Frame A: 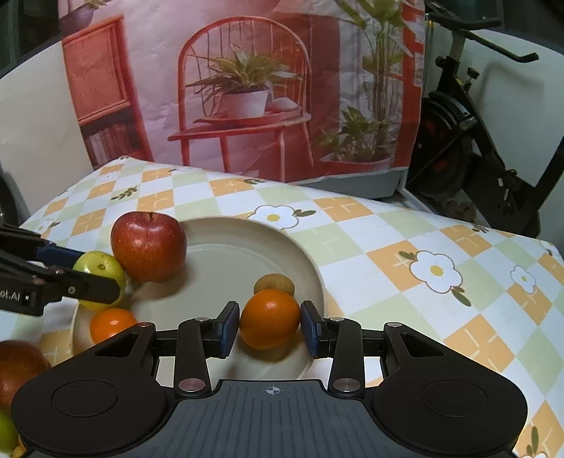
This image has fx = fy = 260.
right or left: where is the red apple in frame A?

Left.

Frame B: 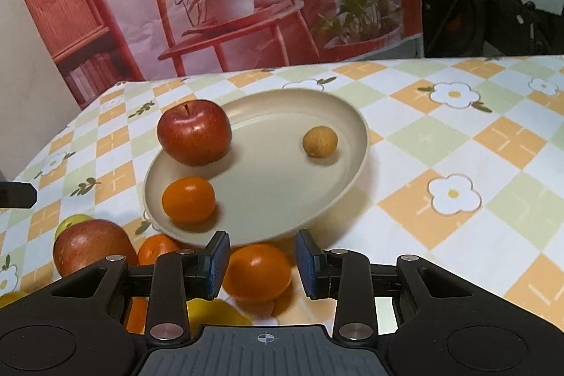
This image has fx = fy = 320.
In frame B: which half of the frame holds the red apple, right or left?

Left.

